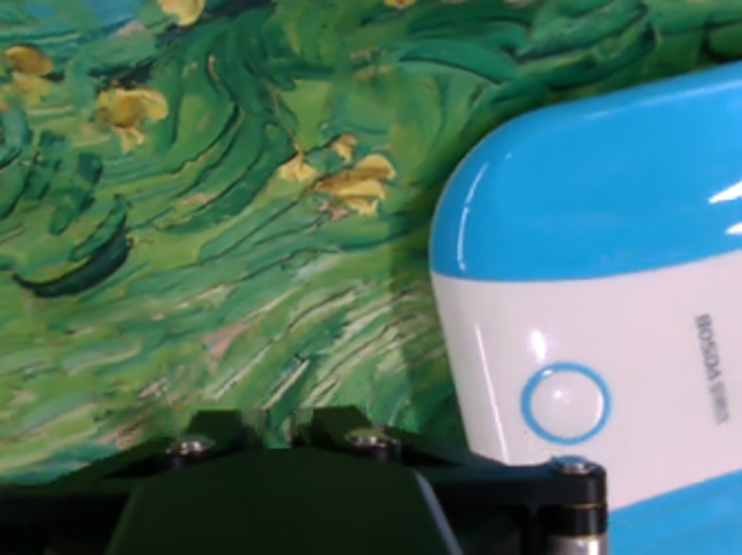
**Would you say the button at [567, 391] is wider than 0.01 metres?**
yes

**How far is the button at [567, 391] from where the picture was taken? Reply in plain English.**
From the viewpoint of this photo, the button at [567, 391] is 0.312 metres away.

